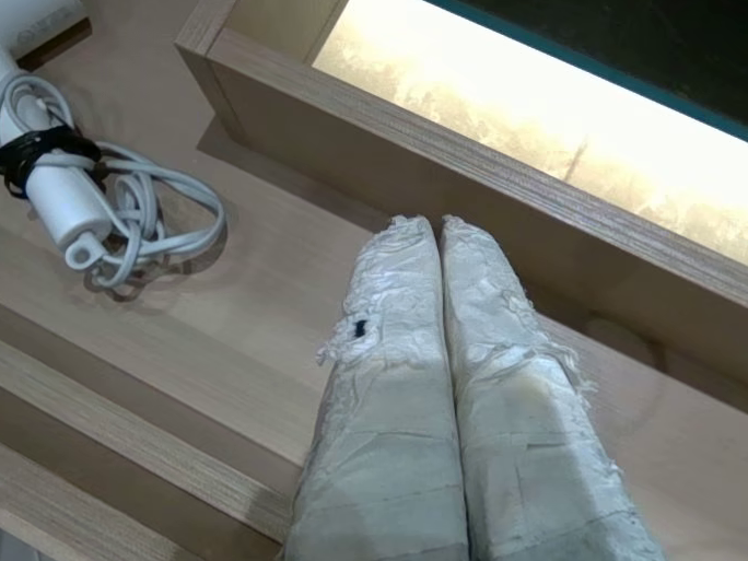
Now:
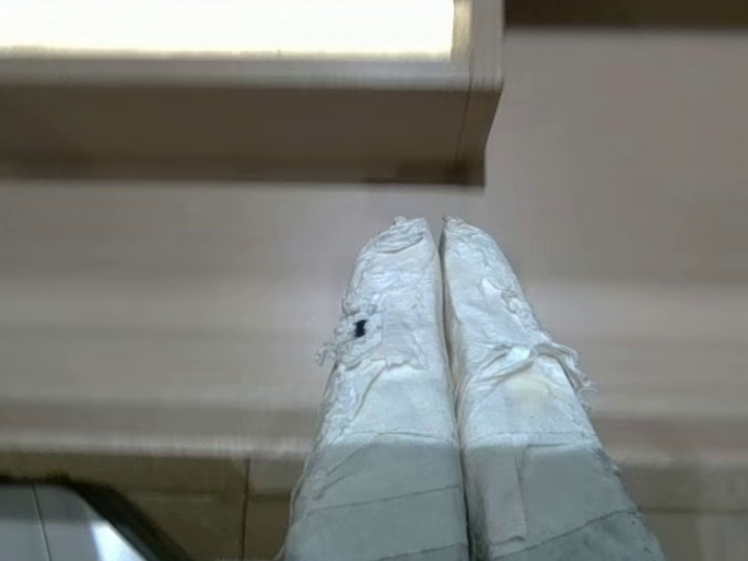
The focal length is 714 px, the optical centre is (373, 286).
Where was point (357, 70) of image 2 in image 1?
out of view
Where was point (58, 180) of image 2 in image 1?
[378, 230]
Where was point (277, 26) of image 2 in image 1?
[668, 152]
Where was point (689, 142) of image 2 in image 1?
out of view
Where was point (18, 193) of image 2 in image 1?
[332, 225]
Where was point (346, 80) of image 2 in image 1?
out of view
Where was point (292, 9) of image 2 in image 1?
[692, 138]
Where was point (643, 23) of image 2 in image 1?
out of view
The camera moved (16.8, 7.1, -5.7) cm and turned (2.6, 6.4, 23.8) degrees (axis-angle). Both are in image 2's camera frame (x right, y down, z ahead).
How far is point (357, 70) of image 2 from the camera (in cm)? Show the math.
In image 1: out of view, so can't triangulate
Estimated depth ≈ 39.0 cm
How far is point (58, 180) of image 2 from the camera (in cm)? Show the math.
In image 1: (378, 230)
Lens distortion: small
Corrected for the turn = (378, 230) rotated by (-2.6, -6.4, -23.8) degrees = (284, 280)
Shift in x = 284 − 58 = 226 px
Pixels from centre = 284 − 373 = -89 px
Depth = (focal length × move right − pixels from centre × move ahead) ÷ shift = (714 × 16.8 − (-89) × (-5.7)) ÷ 226 = (11995.2 − 507.3) ÷ 226 = 11487.9 ÷ 226 = 50.8 cm
